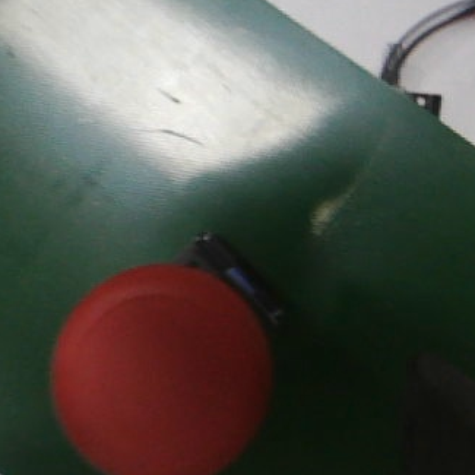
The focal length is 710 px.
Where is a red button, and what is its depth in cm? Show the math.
Pixel: (162, 360)
Edges: (53, 377), (271, 377)
Size in pixels = 271 - 53 = 218 px
Actual size: about 3.9 cm
Depth = focal length * actual size / size in pixels = 710 * 3.9 / 218 = 12.7 cm
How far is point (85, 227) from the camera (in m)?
0.192
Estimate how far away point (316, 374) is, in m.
0.189
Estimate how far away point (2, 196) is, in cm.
19.3
